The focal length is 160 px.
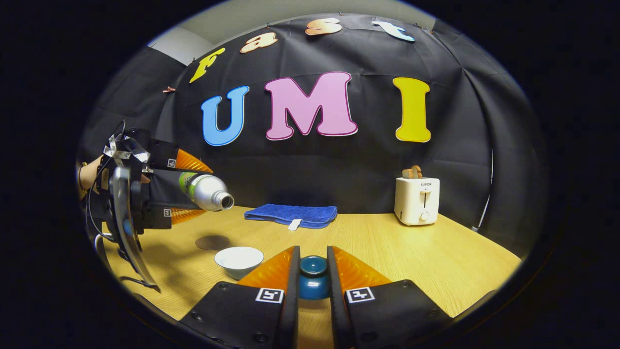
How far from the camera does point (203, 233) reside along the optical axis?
39.2 cm

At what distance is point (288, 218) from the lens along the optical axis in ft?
1.860

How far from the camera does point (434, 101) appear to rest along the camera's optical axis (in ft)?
1.383

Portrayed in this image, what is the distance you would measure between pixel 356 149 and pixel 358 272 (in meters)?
0.550

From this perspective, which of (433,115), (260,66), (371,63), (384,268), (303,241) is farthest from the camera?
(260,66)

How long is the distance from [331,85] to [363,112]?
186 mm

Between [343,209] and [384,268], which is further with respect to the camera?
[343,209]

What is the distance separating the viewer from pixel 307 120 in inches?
24.12

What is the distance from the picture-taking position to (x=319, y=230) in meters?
0.479

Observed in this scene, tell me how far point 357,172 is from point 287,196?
328mm

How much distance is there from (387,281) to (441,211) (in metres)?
0.661

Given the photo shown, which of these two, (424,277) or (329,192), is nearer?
(424,277)

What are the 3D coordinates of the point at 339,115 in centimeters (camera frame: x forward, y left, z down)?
(57.0, -11.5, -26.1)

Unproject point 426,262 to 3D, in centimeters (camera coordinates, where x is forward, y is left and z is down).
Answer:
(19.4, -22.0, 18.7)

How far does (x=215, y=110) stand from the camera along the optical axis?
0.726 metres

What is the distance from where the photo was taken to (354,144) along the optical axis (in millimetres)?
581

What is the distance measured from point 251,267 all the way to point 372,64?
834 millimetres

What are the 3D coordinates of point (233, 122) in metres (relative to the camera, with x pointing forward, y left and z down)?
(0.707, 0.391, -0.305)

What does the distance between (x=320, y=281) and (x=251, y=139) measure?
72.8 cm

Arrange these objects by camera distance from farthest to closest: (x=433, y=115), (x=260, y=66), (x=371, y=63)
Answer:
(x=260, y=66), (x=371, y=63), (x=433, y=115)

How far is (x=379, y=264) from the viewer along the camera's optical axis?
9.29 inches

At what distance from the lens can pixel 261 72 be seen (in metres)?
0.638
